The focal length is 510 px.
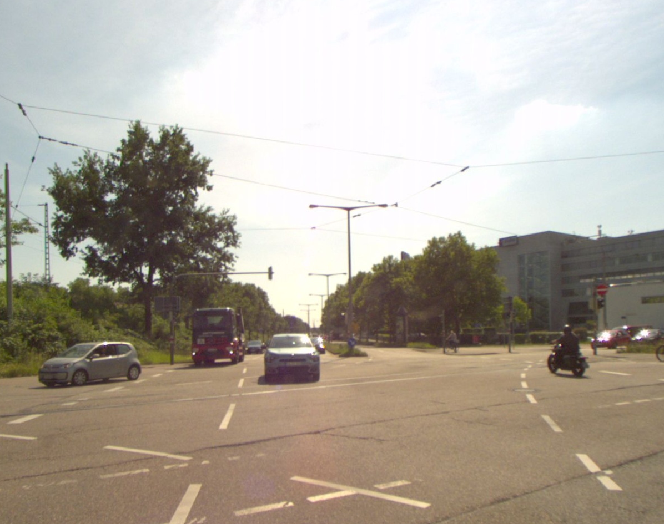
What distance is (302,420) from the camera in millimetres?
8908

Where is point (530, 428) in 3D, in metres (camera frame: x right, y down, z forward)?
(3.17, 2.71, 8.13)

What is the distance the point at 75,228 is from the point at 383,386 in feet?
118

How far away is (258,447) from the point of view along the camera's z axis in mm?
6968

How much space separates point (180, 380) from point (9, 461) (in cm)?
1203

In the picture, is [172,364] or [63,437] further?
[172,364]

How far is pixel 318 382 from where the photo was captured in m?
15.5

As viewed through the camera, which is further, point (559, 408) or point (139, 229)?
point (139, 229)

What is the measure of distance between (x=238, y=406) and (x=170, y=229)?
3430 cm

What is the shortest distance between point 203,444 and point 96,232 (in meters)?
38.0

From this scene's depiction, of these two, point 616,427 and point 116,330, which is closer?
point 616,427

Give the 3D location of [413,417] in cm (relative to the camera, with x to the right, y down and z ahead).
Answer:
(147, 287, 909)

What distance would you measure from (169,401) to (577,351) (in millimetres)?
12066

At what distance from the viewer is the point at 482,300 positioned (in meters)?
70.9

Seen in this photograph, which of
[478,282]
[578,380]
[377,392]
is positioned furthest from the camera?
[478,282]

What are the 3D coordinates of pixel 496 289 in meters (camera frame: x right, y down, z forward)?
(21.47, 4.10, 69.38)

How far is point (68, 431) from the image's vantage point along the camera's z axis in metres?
8.24

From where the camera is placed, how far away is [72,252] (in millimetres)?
42120

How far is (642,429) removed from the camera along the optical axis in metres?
8.07

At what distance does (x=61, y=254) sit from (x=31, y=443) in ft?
131

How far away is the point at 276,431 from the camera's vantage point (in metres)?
8.05

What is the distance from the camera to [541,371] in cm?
1813

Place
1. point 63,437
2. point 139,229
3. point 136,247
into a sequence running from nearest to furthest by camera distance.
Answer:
point 63,437 → point 136,247 → point 139,229
